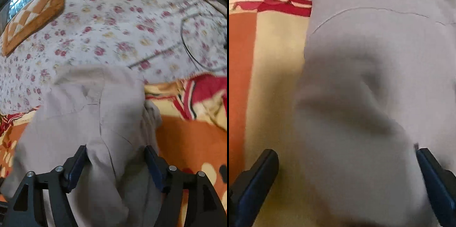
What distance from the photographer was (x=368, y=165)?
89mm

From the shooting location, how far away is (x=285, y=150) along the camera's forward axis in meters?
0.12

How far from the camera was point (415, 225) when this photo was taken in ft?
0.27

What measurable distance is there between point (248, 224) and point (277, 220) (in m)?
0.04

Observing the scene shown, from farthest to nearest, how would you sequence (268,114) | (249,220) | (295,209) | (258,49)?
(258,49), (268,114), (295,209), (249,220)

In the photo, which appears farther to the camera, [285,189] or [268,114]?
[268,114]

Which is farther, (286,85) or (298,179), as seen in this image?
(286,85)

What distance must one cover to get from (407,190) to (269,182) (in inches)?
2.81

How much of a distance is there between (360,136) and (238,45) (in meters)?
0.15

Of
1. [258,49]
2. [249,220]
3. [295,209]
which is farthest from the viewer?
[258,49]

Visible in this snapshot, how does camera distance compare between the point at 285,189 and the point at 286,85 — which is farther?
the point at 286,85

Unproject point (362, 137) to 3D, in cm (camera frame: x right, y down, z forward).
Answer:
(1.0, 1.2, 9.4)

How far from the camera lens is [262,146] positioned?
12.3 cm

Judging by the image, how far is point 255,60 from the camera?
0.505 ft

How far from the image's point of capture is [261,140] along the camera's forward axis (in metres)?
0.12

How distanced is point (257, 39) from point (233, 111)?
0.273ft

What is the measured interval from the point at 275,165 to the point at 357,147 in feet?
0.16

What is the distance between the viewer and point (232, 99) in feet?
0.44

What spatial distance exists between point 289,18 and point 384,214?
8.23 inches

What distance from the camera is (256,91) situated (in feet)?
0.46

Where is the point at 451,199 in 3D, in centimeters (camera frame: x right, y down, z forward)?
(4.5, 3.7, 6.6)

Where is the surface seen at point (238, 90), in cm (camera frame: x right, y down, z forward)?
(-8.3, -1.7, 13.8)

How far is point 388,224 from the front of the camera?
0.08m
